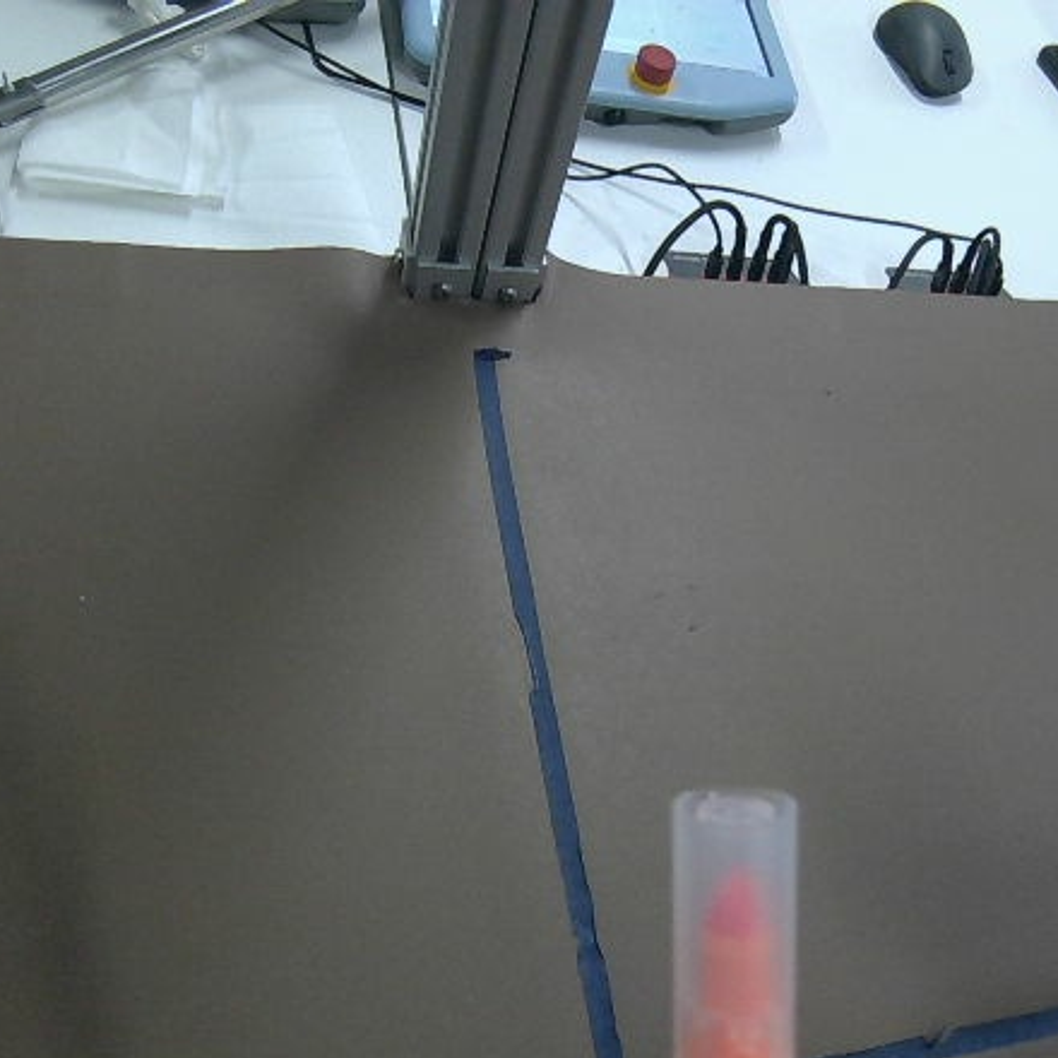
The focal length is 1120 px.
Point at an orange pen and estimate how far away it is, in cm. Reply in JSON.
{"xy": [734, 965], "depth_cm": 14.1}
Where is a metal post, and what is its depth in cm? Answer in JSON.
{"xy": [482, 145], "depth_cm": 47.5}
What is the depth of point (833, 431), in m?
0.586
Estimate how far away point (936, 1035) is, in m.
0.433
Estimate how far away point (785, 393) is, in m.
0.591
